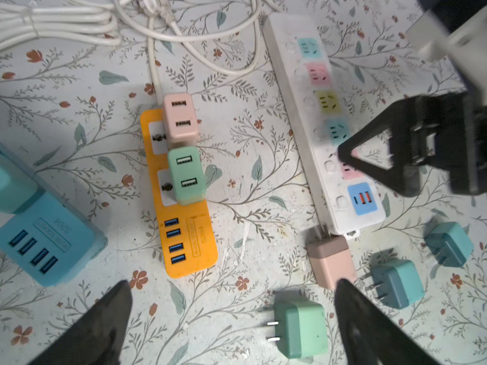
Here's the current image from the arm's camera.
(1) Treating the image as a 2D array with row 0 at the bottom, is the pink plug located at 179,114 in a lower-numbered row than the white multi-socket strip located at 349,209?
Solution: No.
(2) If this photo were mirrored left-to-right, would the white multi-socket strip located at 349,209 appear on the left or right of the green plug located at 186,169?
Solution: Left.
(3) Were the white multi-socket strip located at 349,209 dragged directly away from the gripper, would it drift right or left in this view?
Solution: Right.
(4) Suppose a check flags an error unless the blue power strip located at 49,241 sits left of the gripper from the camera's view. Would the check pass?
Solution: Yes.
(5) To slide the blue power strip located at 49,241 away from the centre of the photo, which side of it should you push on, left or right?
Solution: Right.
